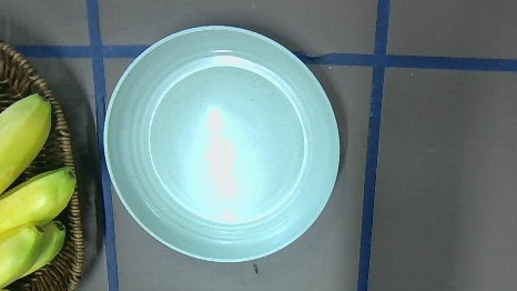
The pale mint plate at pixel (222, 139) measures 19.6 centimetres across.
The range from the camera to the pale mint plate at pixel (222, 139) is 45.0 centimetres.
